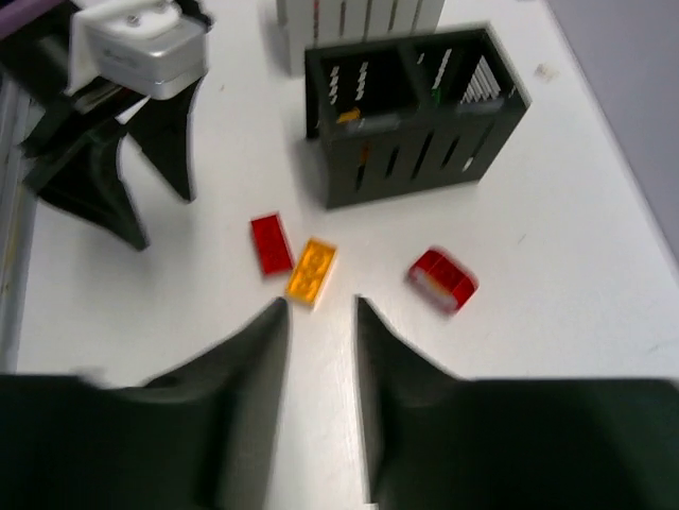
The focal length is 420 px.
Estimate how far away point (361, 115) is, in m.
0.472
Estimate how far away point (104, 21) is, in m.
0.191
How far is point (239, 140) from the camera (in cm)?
49.8
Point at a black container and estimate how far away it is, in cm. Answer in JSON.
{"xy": [411, 114], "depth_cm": 36.3}
